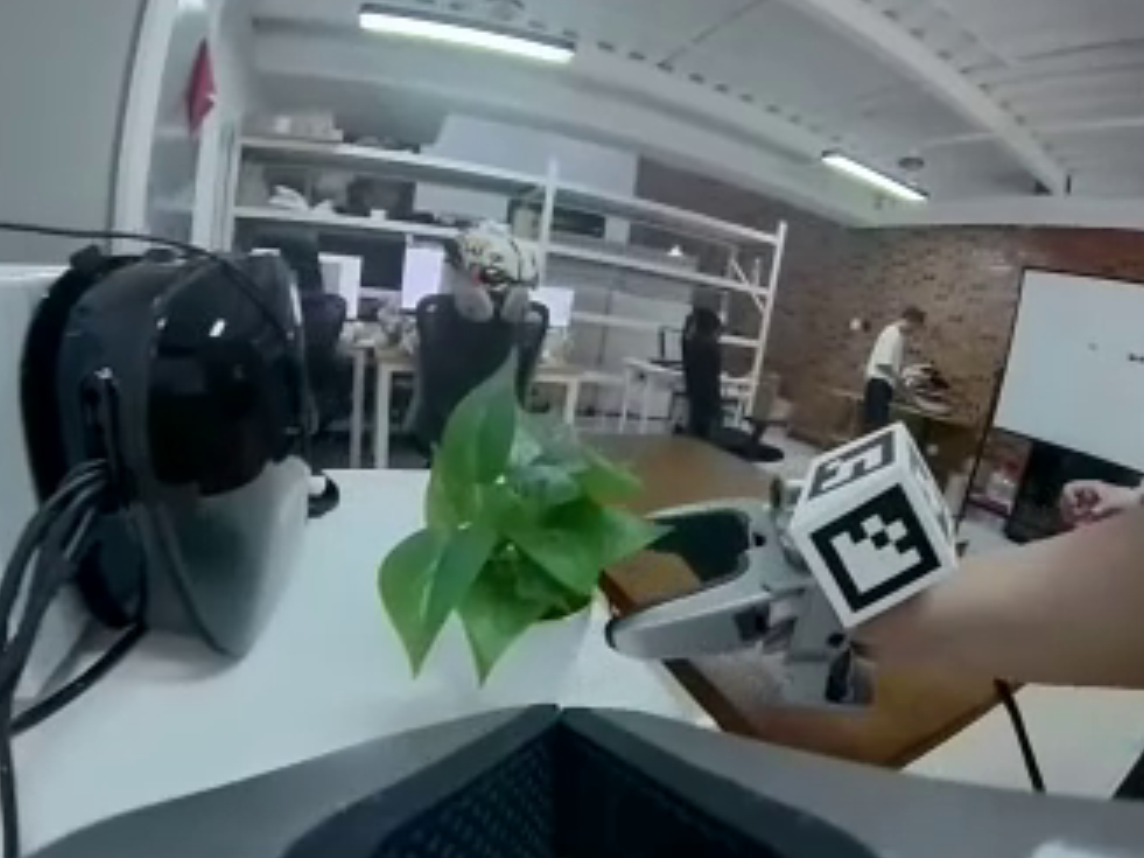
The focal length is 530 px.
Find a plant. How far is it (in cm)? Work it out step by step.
Position in the image: (523, 530)
Opposite edges: (432, 481), (565, 615)
Apparent size = sqrt((565 - 432)**2 + (615 - 481)**2) = 189 px
True size ~ 10.4 cm
Depth = focal length * true size / apparent size = 530 * 10.4 / 189 = 29.2 cm
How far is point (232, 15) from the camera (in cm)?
216.4
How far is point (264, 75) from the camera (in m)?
2.874
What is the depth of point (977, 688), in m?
0.431
